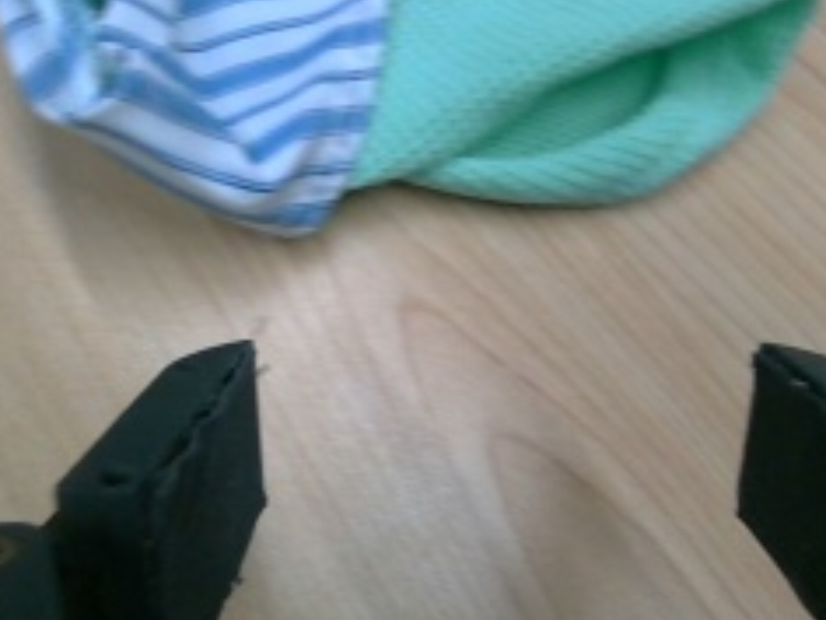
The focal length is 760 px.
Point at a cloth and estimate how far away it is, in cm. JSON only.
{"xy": [295, 61], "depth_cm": 13.2}
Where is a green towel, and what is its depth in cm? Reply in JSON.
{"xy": [589, 40], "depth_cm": 14.2}
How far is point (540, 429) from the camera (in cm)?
13.6
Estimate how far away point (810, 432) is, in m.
0.08
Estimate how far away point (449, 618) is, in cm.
12.2
